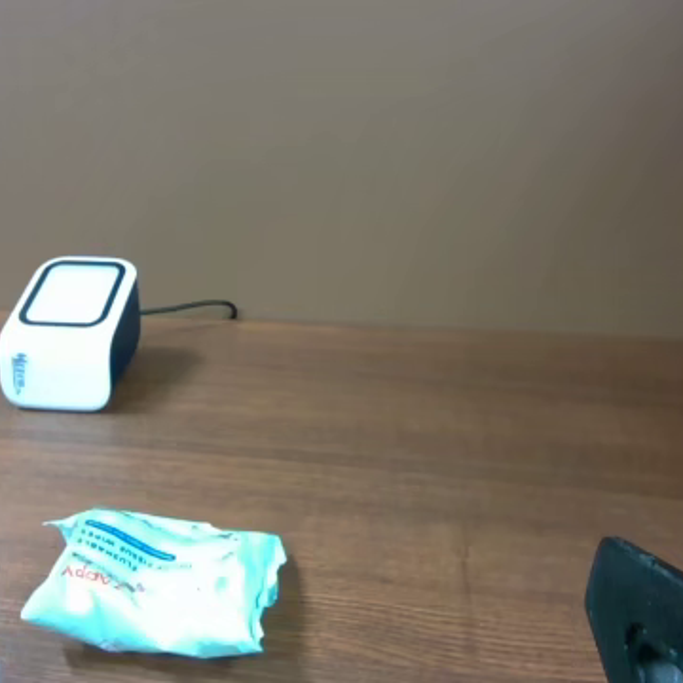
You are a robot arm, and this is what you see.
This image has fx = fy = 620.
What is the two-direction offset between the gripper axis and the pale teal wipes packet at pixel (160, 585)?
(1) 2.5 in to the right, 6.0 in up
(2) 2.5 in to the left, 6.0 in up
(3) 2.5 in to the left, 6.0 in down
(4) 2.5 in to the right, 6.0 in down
3
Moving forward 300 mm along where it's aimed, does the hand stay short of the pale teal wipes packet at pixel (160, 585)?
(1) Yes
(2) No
2
